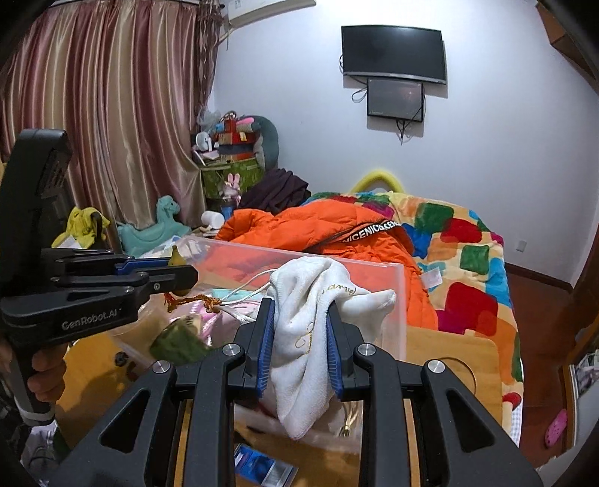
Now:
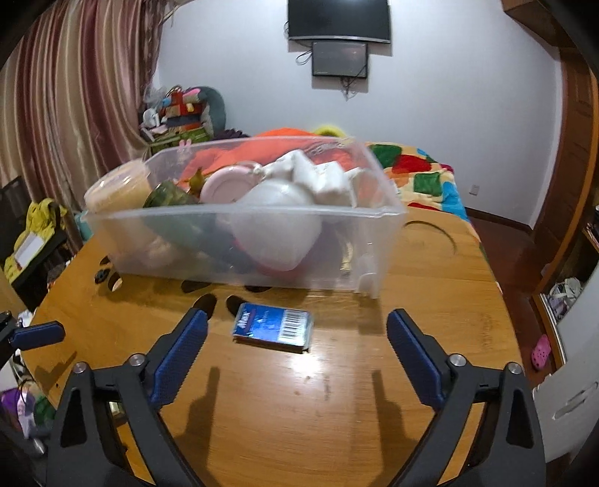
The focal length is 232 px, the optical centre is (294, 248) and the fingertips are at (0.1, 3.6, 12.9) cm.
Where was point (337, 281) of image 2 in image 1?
[332, 441]
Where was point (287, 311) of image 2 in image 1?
[275, 463]
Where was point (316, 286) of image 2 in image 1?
[312, 442]
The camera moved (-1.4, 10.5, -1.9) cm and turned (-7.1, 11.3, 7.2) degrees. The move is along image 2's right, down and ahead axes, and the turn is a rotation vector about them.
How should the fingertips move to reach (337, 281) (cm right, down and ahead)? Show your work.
Match in image 1: (332, 441)
Lens distortion: too large to triangulate
Depth by eye: about 16.8 cm
Right of the camera = (x - centre x) * depth / focal length = (337 - 294) * 16.8 / 232 = 3.1 cm
Down from the camera = (y - centre y) * depth / focal length = (281 - 248) * 16.8 / 232 = 2.4 cm
From the fingertips = (right, down, depth) - fingertips = (3.1, 2.4, 16.8) - (0.1, 3.6, 12.9) = (3.0, -1.2, 3.9) cm
Between the fingers? no
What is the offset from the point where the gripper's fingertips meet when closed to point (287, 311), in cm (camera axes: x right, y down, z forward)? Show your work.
Match in image 1: (275, 463)
Lens distortion: too large to triangulate
Depth by eye: about 15.2 cm
Right of the camera = (x - centre x) * depth / focal length = (287 - 294) * 15.2 / 232 = -0.5 cm
Down from the camera = (y - centre y) * depth / focal length = (311 - 248) * 15.2 / 232 = 4.1 cm
From the fingertips = (right, down, depth) - fingertips = (-0.5, 4.1, 15.2) - (0.1, 3.6, 12.9) = (-0.6, 0.5, 2.3) cm
Between the fingers? no
